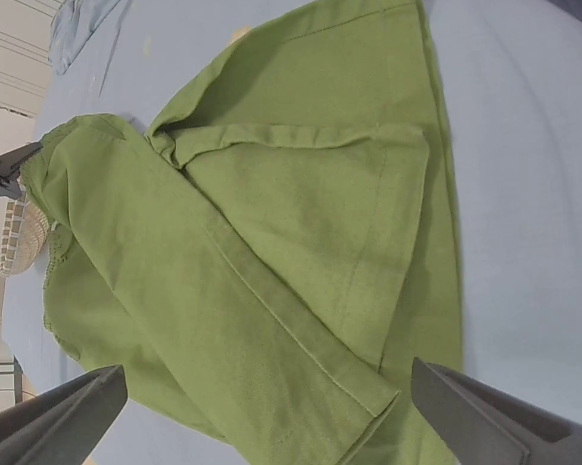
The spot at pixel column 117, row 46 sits 457 millimetres from the camera.
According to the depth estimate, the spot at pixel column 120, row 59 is 428 millimetres from the camera.
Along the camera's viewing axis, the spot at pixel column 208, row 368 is 151 millimetres out.
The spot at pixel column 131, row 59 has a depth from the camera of 389 millimetres.
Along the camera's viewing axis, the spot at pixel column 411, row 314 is 124 millimetres out.
